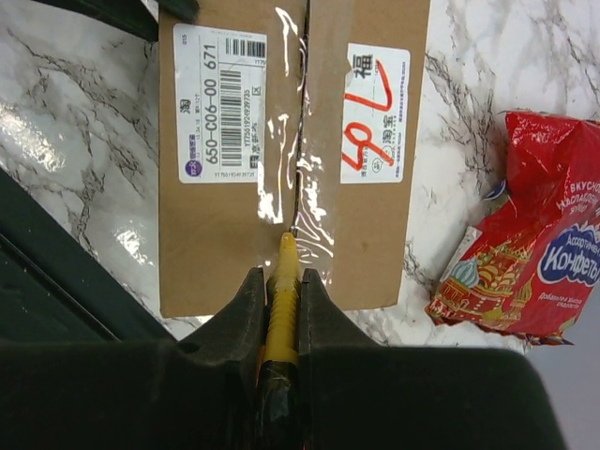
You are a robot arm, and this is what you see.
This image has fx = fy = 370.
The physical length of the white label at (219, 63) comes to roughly 74 millimeters.
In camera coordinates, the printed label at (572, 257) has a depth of 348 millimeters.
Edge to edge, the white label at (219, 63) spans 43 millimeters.
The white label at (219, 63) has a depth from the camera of 179 millimeters.
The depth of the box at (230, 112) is 186 millimeters.
